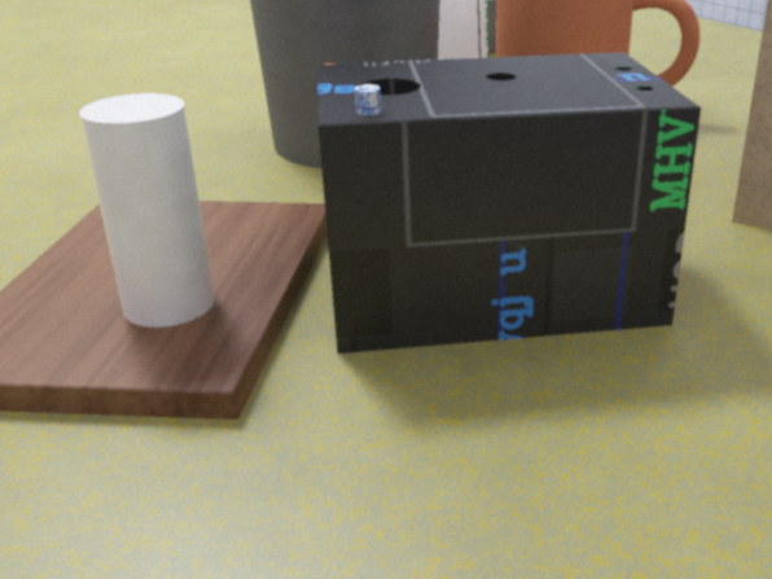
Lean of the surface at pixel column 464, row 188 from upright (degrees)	0°
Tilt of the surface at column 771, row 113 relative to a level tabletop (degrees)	90°
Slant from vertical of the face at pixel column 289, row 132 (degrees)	3°
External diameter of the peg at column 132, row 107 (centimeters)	2.8cm
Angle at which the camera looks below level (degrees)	29°
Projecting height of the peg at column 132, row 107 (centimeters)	6.5cm
